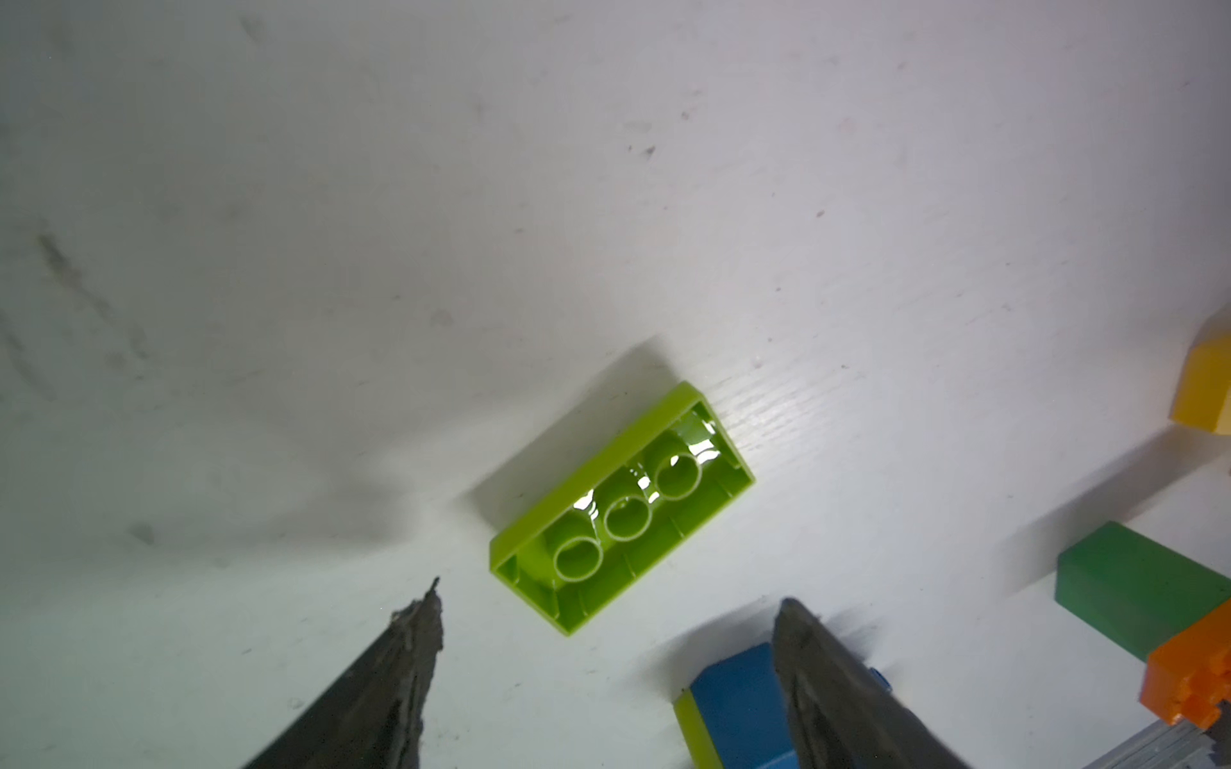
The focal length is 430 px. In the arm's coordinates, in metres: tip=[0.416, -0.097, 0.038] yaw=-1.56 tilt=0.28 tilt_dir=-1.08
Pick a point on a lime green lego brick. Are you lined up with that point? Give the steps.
Lime green lego brick: pixel (622, 510)
Where the gripper would land: (589, 558)
Gap right in the image ≈ 0.009 m
Gap up in the image ≈ 0.010 m
Image right, in the arm's axes = (cos(yaw), sin(yaw)) = (cos(-1.56), sin(-1.56)) = (0.011, -1.000)
Image up, in the arm's axes = (-sin(yaw), cos(yaw)) = (1.000, 0.011)
Move = gap right × image right + gap up × image up = 0.009 × (0.011, -1.000) + 0.010 × (1.000, 0.011) = (0.010, -0.009) m
Goal = tip + move = (0.416, -0.097) + (0.010, -0.009) = (0.426, -0.106) m
Distance to move = √(0.010² + (-0.009)²) = 0.013 m
Lined up (within 0.02 m)? 0.013 < 0.02, so yes
